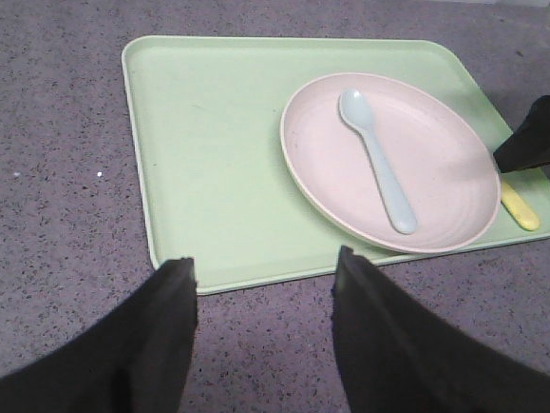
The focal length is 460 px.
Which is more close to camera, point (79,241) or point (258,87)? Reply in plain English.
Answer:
It's point (79,241).
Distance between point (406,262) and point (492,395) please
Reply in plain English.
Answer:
Roughly 32.3 centimetres.
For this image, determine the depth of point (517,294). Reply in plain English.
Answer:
It's roughly 38.6 centimetres from the lens.
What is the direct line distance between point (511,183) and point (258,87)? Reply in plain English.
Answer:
It's about 26.1 centimetres.
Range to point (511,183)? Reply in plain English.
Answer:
The camera is 45.7 centimetres from point (511,183).
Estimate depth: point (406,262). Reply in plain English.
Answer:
The depth is 37.8 centimetres.
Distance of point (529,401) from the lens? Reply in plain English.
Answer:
It's about 6.3 centimetres away.
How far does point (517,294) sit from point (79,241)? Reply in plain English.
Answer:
It's about 33.8 centimetres.
